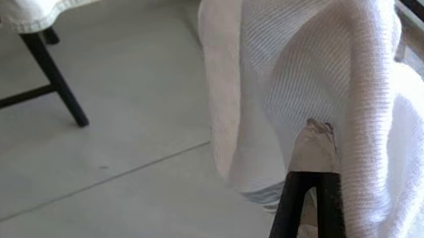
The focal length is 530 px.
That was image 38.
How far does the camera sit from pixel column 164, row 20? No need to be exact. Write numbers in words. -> six feet
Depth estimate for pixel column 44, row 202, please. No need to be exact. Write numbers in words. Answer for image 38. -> four feet
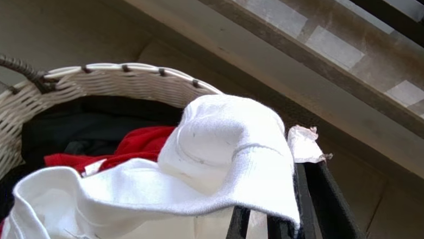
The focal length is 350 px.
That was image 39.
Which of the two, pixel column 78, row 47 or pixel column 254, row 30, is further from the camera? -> pixel column 78, row 47
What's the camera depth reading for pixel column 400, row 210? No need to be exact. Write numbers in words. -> two feet
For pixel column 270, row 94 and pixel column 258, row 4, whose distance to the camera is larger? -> pixel column 270, row 94
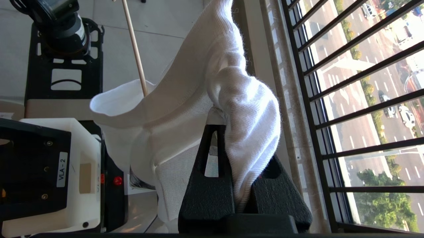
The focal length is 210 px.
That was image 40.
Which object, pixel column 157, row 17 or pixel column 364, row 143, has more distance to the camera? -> pixel column 157, row 17
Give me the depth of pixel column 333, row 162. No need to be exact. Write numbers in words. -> three feet
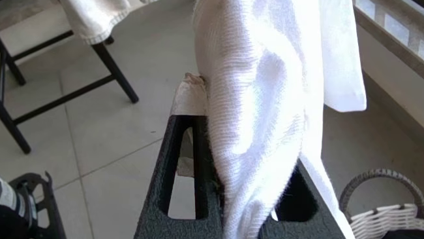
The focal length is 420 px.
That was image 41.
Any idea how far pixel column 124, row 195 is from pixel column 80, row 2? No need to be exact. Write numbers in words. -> two feet
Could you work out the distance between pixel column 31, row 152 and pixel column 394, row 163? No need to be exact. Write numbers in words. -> four feet
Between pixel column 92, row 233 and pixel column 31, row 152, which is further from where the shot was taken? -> pixel column 31, row 152
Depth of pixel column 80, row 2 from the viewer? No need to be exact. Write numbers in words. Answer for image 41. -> three feet
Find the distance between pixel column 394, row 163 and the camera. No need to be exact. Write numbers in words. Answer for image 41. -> four feet
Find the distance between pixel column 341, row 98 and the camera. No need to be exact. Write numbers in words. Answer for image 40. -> three feet
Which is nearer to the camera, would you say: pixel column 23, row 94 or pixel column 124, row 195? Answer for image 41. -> pixel column 124, row 195
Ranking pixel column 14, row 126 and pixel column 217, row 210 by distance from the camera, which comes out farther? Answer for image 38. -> pixel column 14, row 126
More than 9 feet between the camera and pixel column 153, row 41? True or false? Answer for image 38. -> false
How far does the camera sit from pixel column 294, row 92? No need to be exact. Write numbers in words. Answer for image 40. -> three feet
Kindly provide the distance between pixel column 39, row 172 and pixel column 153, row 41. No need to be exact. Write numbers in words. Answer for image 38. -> two feet
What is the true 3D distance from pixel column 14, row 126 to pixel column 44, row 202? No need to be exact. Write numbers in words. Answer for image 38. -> one foot
